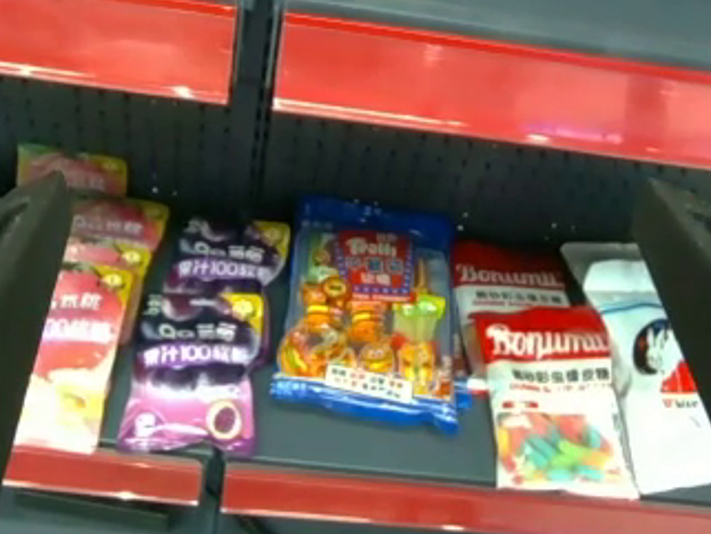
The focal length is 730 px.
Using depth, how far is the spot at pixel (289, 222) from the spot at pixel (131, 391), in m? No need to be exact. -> The estimated distance from the spot at pixel (131, 391) to the spot at pixel (289, 222) is 0.26 meters.
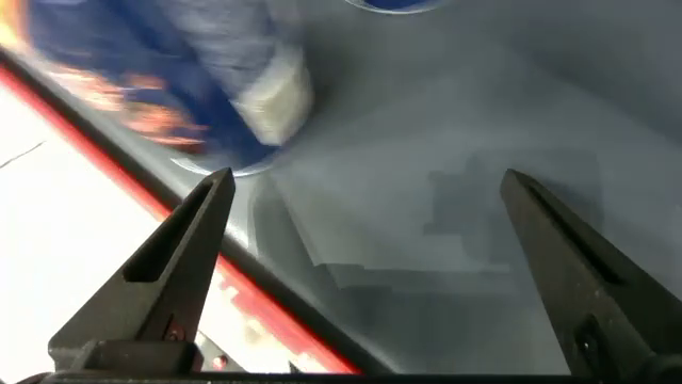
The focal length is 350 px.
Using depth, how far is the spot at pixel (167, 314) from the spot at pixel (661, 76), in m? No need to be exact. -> The estimated distance from the spot at pixel (661, 76) to the spot at pixel (167, 314) is 0.20 meters.
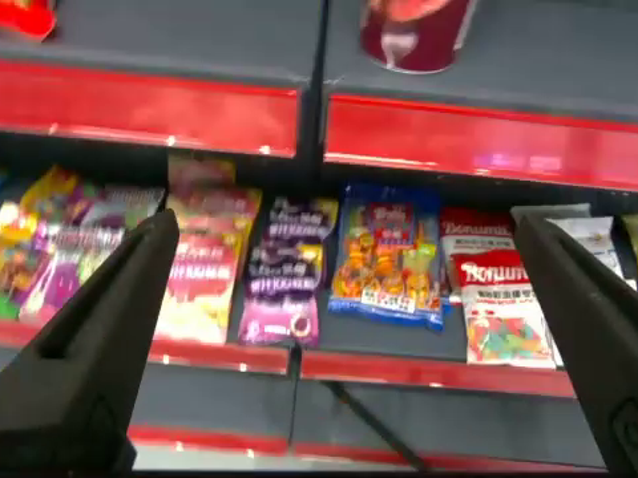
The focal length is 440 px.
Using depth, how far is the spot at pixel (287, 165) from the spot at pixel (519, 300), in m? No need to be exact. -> The estimated distance from the spot at pixel (519, 300) to the spot at pixel (287, 165) is 0.41 meters.
